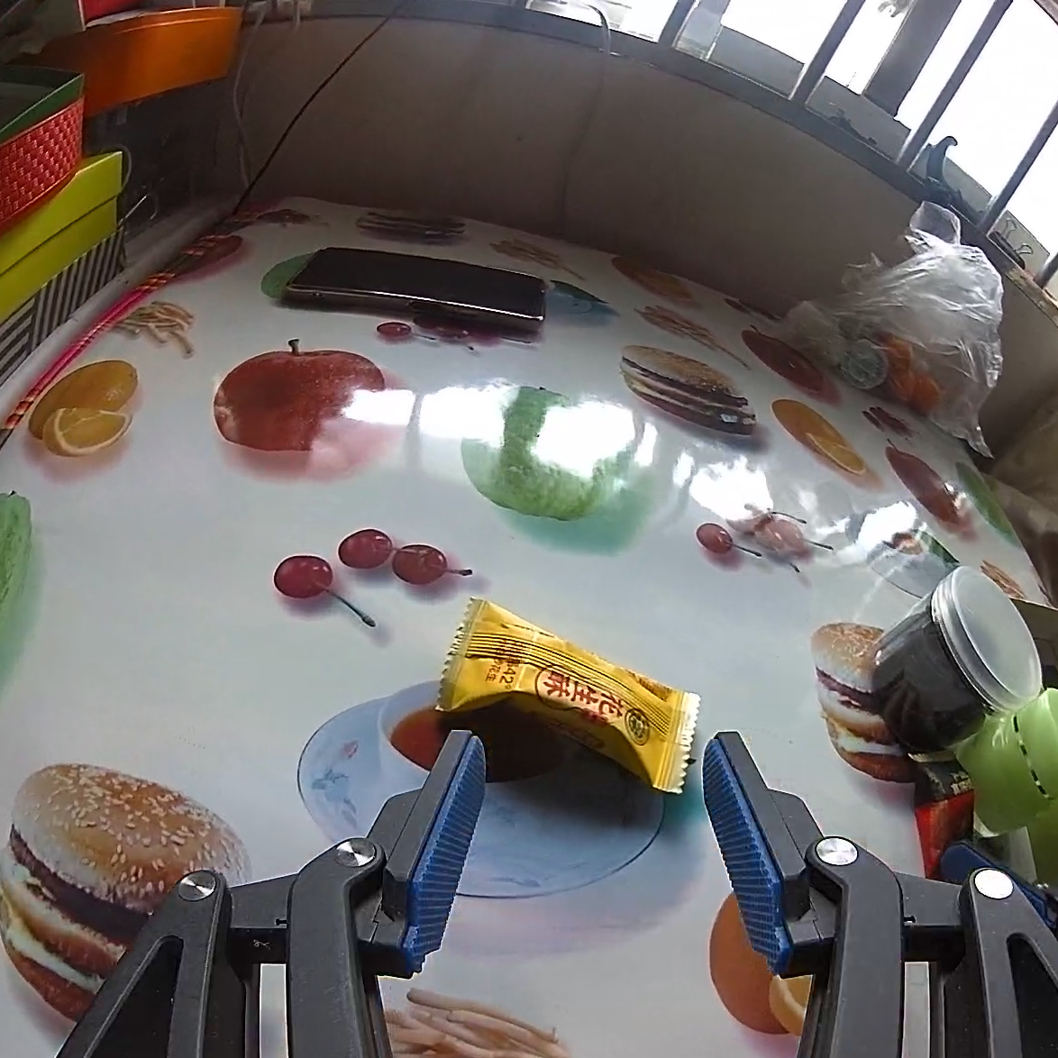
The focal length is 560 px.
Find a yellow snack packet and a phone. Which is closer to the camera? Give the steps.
Yellow snack packet: at (566, 693), depth: about 15.8 cm
Phone: at (423, 283), depth: about 28.9 cm
Compare the depths: 15.8 < 28.9
Closer: yellow snack packet
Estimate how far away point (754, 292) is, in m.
0.493
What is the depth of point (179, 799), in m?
0.118
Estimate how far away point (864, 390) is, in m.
0.460
